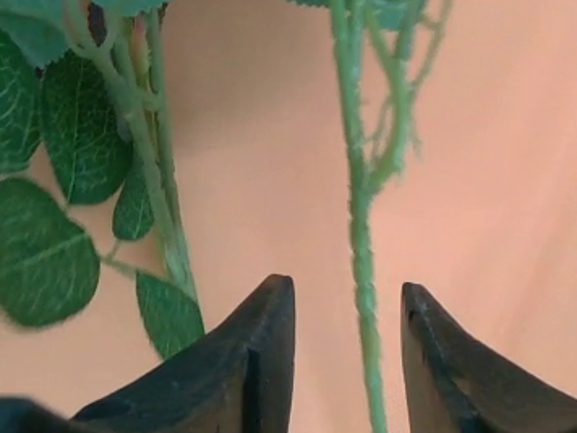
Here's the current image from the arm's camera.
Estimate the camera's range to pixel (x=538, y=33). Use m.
0.224
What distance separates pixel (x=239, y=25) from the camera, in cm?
18.1
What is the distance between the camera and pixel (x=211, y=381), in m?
0.087
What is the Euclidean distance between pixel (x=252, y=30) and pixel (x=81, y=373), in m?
0.107
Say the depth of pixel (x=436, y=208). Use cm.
21.7
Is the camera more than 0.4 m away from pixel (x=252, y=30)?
no
